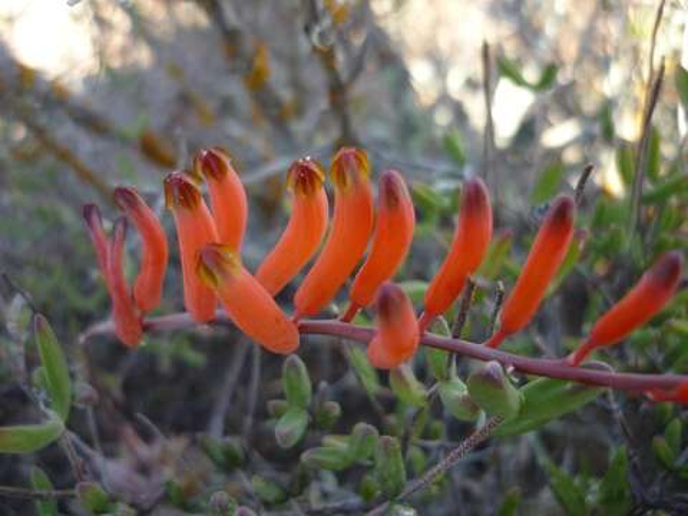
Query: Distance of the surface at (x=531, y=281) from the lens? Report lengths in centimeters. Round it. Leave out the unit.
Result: 18
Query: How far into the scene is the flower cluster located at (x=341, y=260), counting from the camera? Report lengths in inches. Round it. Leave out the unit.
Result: 7
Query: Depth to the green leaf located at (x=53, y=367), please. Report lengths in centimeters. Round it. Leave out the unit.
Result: 21
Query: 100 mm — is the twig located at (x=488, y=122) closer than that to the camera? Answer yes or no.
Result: no
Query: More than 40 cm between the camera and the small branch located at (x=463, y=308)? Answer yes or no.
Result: no
